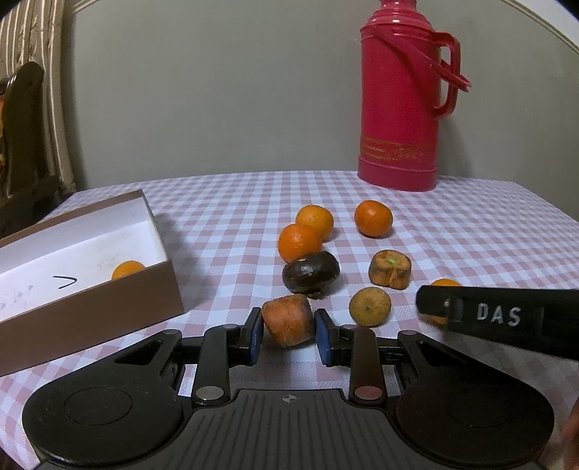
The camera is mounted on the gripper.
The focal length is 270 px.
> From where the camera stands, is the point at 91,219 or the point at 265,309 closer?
The point at 265,309
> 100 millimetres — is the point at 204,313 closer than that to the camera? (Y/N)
N
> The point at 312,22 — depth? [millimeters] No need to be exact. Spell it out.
Three hundred ninety-eight millimetres
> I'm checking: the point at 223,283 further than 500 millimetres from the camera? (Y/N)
N
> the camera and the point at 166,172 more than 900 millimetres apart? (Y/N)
N
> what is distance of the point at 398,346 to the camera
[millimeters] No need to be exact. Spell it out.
Ninety-one millimetres
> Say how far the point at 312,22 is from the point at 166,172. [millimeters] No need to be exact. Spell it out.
Four hundred sixty millimetres
